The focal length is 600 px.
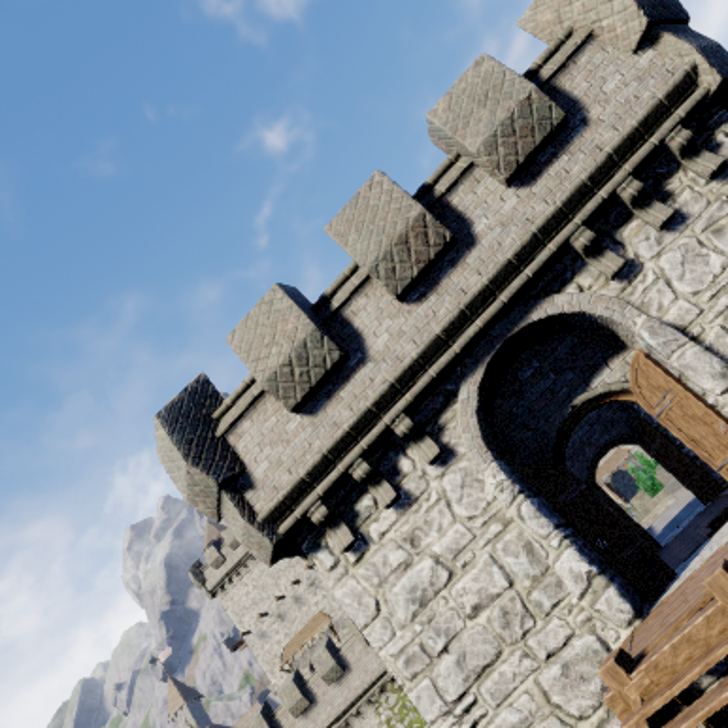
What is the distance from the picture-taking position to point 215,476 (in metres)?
10.2

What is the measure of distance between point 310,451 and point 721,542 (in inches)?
243

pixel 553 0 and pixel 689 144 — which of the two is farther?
pixel 553 0

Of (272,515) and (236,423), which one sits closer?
(272,515)

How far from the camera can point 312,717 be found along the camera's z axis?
3657 centimetres

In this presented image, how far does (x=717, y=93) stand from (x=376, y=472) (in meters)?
7.75

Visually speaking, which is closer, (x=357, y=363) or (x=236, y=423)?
(x=357, y=363)

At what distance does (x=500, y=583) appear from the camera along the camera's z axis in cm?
875

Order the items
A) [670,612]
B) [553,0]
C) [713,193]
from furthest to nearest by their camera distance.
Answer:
[553,0] → [713,193] → [670,612]

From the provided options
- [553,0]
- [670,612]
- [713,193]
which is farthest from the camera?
[553,0]

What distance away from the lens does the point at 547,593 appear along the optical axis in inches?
333

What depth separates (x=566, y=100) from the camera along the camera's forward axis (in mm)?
9457

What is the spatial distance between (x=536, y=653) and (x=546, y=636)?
0.90 feet

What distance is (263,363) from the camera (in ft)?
33.3

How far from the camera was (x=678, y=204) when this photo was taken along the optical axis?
29.0 feet

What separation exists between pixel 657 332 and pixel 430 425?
3.68m

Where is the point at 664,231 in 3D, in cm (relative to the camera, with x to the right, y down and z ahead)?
(455, -201, 886)

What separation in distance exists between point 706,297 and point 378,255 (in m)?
4.92

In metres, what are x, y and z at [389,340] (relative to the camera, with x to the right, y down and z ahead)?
(0.44, -0.39, 9.85)

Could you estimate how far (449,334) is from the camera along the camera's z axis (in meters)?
9.48

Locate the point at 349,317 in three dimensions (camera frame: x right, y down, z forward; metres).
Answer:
(-0.21, -0.79, 10.26)

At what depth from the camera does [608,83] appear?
30.3ft

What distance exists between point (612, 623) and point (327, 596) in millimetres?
45114
